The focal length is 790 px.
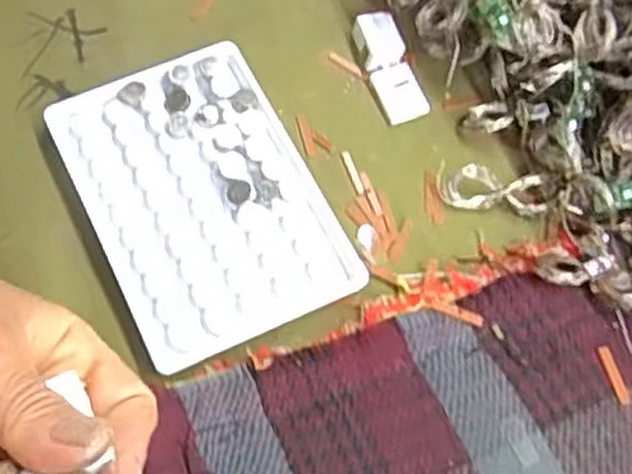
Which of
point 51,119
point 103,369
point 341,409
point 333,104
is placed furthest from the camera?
point 333,104

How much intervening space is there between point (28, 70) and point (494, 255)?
22.5 cm

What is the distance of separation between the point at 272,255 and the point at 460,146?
0.10 metres

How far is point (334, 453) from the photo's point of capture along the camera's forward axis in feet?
0.97

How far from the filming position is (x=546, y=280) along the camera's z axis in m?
0.34

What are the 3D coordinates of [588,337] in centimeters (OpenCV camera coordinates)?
(10.5, 3.9, 33.0)

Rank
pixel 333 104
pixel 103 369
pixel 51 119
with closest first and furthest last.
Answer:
1. pixel 103 369
2. pixel 51 119
3. pixel 333 104

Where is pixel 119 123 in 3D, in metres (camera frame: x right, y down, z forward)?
(-0.087, -0.050, 0.340)

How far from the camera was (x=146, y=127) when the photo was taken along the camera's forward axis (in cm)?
34.5

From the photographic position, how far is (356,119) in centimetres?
37.0

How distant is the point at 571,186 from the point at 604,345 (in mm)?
68

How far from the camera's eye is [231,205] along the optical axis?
0.33 m

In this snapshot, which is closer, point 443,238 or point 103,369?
point 103,369

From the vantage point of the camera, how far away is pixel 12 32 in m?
0.36

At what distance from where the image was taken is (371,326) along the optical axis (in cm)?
31.9

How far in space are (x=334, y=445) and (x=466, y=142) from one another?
15.4 cm

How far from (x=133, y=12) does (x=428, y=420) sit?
0.23 metres

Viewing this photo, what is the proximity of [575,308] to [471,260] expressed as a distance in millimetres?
44

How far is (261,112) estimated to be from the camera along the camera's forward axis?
1.143 feet

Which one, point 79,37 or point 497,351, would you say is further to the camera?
point 79,37

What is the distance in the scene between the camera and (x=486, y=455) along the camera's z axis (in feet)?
1.00

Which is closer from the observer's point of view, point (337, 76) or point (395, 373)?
point (395, 373)

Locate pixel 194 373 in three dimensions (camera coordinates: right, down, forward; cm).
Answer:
(-4.7, 5.3, 30.4)
